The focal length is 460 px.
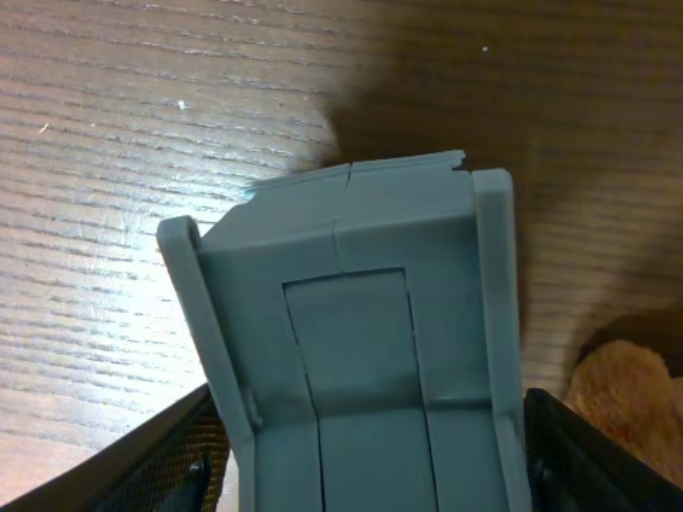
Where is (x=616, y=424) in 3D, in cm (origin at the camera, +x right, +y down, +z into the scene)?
(6.8, 4.2, 11.0)

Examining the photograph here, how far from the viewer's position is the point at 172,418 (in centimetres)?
8.1

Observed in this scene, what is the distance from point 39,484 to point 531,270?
193 millimetres

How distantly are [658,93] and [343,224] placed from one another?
96mm

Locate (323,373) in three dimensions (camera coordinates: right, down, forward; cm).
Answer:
(-0.3, 1.8, 7.2)

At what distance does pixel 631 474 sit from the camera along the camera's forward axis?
0.197 feet

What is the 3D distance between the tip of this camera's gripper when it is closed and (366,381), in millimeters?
28

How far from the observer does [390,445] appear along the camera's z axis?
0.07 meters

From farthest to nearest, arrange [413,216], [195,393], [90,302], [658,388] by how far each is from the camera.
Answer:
1. [90,302]
2. [658,388]
3. [195,393]
4. [413,216]

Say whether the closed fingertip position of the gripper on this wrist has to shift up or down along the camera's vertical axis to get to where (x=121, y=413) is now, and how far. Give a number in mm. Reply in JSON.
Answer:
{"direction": "down", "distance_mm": 20}

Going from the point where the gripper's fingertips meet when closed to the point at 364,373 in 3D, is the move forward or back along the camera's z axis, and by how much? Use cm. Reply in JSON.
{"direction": "back", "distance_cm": 2.4}

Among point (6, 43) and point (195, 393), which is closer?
point (195, 393)

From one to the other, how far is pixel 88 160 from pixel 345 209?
0.09 m

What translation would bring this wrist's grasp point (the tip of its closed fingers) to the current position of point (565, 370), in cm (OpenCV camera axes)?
(6.4, 0.1, 4.4)

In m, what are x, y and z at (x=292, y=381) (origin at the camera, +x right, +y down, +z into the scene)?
(-0.008, 0.020, 0.073)

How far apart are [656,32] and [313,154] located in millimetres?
87

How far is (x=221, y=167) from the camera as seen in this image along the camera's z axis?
12.6cm

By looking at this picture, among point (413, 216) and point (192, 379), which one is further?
point (192, 379)

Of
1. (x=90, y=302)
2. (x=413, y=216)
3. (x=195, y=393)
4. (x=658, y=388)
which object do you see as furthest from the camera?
(x=90, y=302)

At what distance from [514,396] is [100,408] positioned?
147 millimetres

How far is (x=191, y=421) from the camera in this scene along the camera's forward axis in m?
0.08

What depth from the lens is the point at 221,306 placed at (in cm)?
6.8

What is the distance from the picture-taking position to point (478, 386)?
6.9cm

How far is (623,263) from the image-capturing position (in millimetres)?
125

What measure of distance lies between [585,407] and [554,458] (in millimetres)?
52

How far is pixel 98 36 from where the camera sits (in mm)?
116
